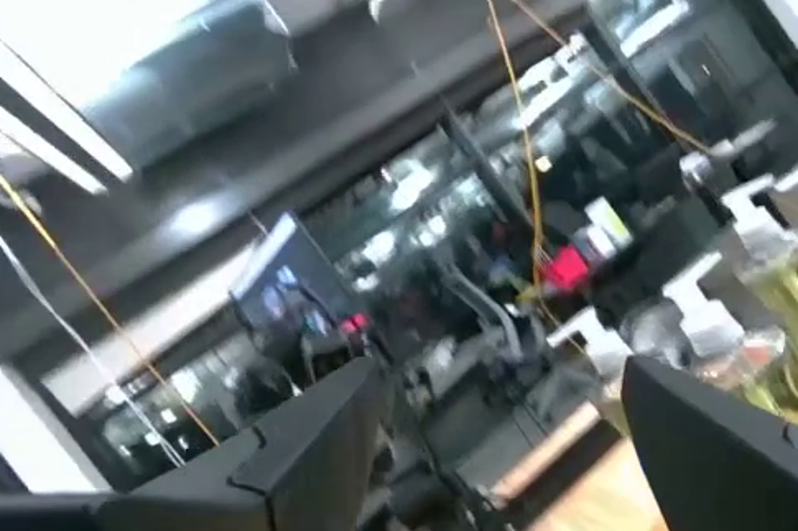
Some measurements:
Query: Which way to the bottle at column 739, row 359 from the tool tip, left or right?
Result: That's right.
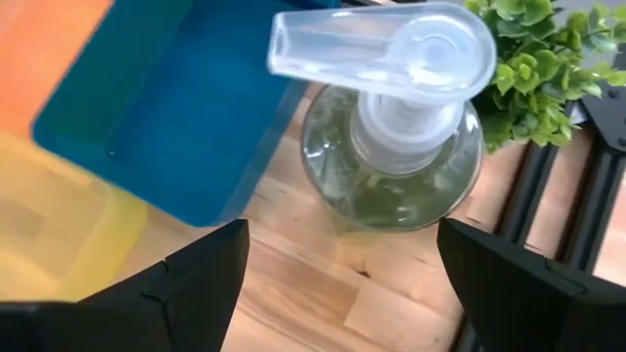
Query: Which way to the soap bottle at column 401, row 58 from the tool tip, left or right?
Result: That's right.
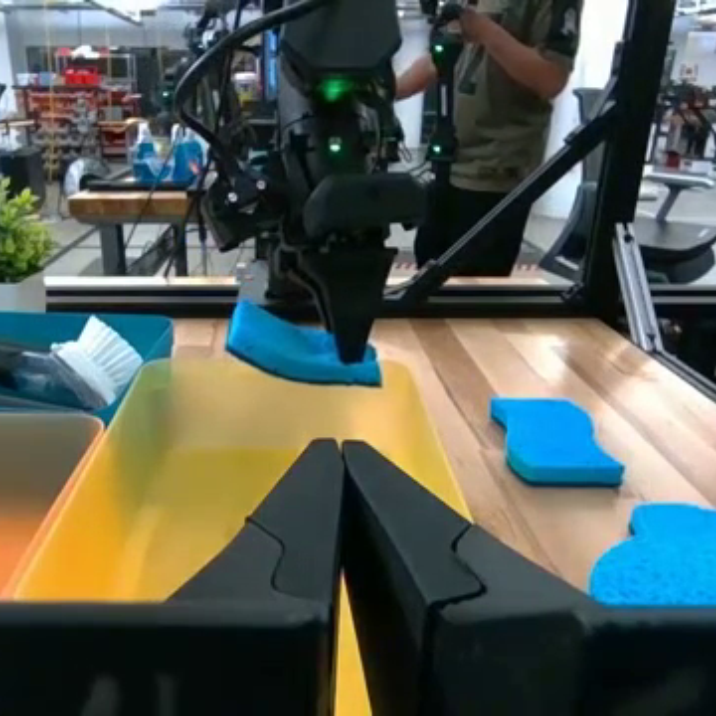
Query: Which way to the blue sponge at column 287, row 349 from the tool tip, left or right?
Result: That's left.
